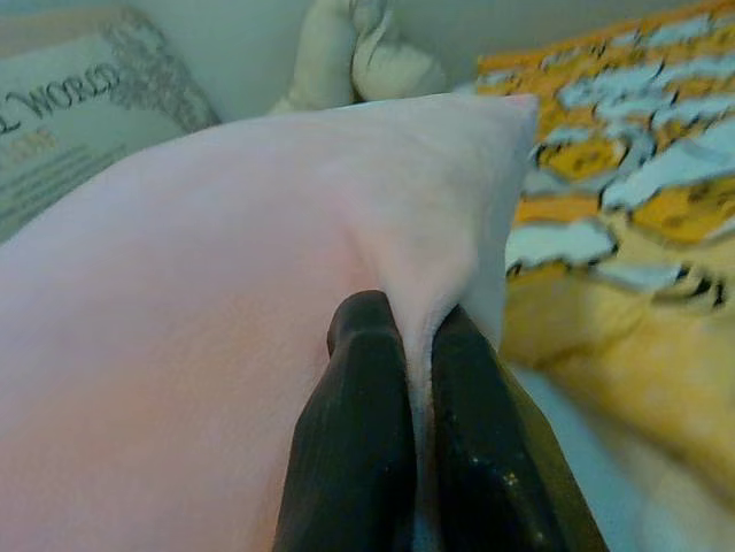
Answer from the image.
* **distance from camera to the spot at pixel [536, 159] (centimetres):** 63
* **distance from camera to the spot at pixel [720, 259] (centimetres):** 36
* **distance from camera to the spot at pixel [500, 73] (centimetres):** 107
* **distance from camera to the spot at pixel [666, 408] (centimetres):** 25
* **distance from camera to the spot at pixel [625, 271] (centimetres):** 37
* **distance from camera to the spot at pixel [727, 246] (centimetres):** 37
